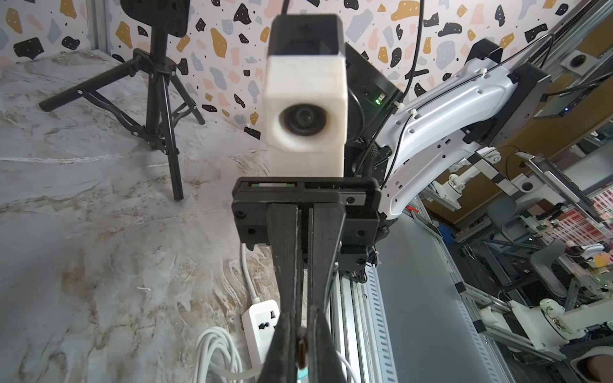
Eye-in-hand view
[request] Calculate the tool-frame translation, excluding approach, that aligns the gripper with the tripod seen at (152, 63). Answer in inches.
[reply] left 9.6 in and up 4.6 in
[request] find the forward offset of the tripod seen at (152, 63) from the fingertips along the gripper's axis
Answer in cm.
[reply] 34.1 cm
